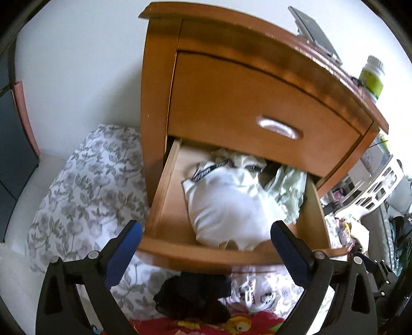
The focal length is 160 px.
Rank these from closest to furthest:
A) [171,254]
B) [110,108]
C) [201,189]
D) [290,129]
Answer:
[171,254]
[290,129]
[201,189]
[110,108]

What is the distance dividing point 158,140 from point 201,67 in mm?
146

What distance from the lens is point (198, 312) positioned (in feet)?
0.818

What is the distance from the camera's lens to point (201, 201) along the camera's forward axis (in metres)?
0.275

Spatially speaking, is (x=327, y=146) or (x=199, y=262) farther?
(x=327, y=146)

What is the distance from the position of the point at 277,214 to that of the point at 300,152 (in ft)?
0.462

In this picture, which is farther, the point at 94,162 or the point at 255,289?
the point at 94,162

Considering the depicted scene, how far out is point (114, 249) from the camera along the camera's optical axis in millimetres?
67

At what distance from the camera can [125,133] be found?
0.622 m

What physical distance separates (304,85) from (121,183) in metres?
0.542

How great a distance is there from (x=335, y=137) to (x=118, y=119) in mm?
805

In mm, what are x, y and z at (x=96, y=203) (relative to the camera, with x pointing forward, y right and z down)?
(406, -341, 80)

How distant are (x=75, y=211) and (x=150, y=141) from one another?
369 mm

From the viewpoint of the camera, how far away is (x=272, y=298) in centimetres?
29.8

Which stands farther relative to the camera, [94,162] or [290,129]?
[94,162]

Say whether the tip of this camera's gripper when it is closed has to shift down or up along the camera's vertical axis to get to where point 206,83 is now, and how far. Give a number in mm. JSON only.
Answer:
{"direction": "up", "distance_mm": 165}

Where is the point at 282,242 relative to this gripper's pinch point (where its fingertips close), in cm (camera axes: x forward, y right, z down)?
(-4.5, 4.9, 0.7)

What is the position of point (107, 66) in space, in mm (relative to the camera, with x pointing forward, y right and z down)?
(419, -392, -441)

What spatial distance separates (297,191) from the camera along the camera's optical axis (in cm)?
32.3

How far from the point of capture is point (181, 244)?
24.9 cm

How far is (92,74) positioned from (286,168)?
79.8 cm

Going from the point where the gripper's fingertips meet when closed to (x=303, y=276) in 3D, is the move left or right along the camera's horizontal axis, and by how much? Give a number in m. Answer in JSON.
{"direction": "right", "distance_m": 0.050}

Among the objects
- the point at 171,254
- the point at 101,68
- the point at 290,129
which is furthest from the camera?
the point at 101,68

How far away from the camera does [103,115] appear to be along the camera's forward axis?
605 mm

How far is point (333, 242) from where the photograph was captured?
51.3 cm

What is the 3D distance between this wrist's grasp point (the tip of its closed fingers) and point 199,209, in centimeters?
14.1

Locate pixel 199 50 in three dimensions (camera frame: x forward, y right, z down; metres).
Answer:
(0.151, -0.008, -0.161)
